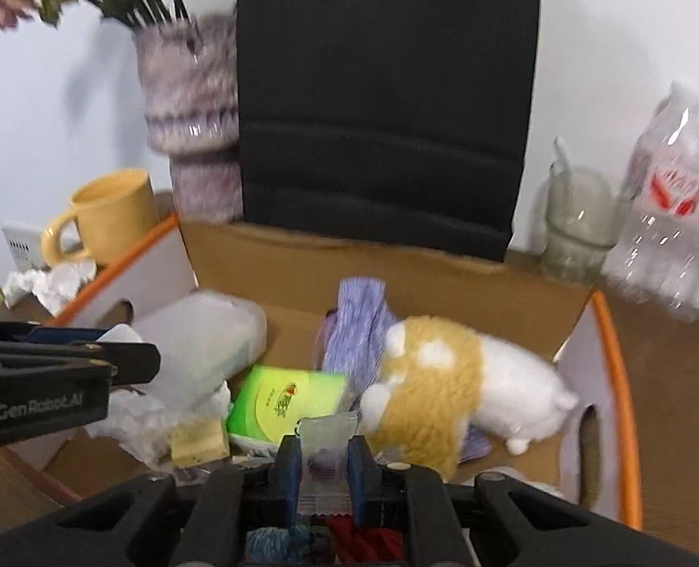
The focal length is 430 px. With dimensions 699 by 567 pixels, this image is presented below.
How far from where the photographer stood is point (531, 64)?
25.9cm

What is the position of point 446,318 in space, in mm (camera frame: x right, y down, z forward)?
(71, 25, 309)

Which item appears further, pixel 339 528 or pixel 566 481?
pixel 566 481

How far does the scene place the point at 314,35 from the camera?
0.314 meters

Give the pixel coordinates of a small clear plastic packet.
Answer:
(325, 443)

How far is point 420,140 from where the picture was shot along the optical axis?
0.331 m

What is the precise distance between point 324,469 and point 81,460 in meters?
0.200

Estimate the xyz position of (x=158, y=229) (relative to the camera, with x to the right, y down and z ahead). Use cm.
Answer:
(-15.0, -4.7, 32.0)

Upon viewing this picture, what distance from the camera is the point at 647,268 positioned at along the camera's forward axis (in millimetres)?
363

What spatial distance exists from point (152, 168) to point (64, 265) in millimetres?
284

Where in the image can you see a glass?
[580, 222]

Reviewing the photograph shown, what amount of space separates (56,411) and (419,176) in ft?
1.025

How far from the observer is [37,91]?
61.9 cm

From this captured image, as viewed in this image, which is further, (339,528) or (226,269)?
(226,269)

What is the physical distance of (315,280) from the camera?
329mm

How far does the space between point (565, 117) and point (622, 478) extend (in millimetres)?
345

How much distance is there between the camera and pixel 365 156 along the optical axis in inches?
14.04

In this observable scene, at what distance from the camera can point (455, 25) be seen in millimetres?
270

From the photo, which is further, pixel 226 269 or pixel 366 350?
pixel 226 269
